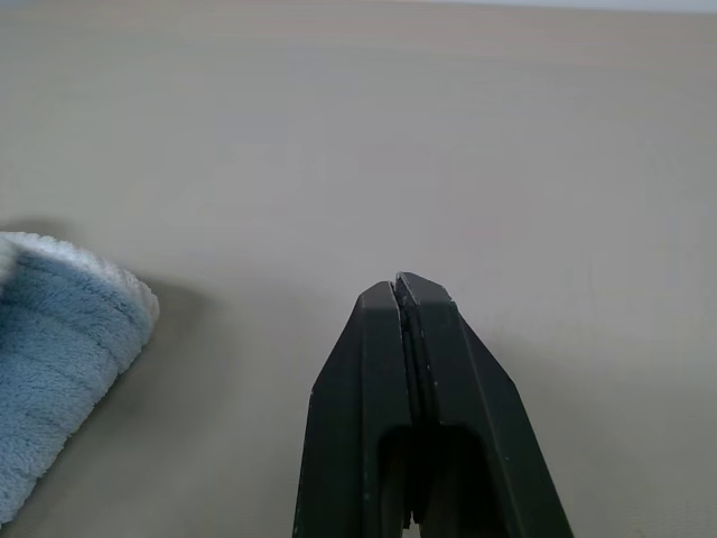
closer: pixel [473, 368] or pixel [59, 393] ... pixel [473, 368]
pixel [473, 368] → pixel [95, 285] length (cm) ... 12.0
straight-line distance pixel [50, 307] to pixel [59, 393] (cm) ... 2.7
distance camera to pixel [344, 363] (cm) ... 6.8
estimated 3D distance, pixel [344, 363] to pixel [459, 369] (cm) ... 1.7
